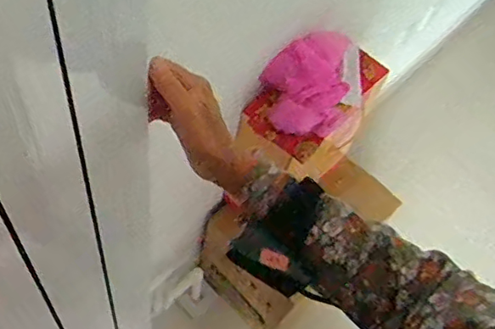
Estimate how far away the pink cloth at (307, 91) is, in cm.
96.2
